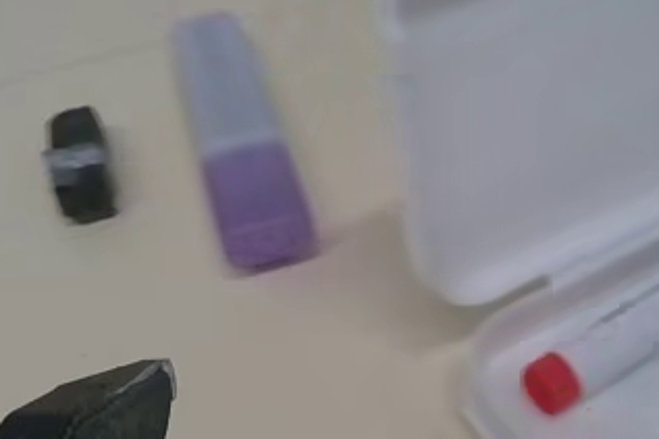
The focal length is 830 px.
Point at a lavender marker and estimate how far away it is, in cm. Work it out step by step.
Location: (258, 204)
Edges: (198, 152), (278, 130)
Size in pixels = √((278 - 198)² + (152 - 130)²) = 83 px
Real size ≈ 2.4 cm
Depth = focal length × real size / size in pixels = 830 × 2.4 / 83 = 24.0 cm
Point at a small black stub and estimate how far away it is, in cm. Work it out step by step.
Location: (80, 150)
Edges: (49, 172), (108, 160)
Size in pixels = √((108 - 49)² + (172 - 160)²) = 60 px
Real size ≈ 1.7 cm
Depth = focal length × real size / size in pixels = 830 × 1.7 / 60 = 23.5 cm
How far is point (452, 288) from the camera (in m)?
0.198
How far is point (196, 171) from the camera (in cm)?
25.8
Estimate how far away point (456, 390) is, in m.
0.204
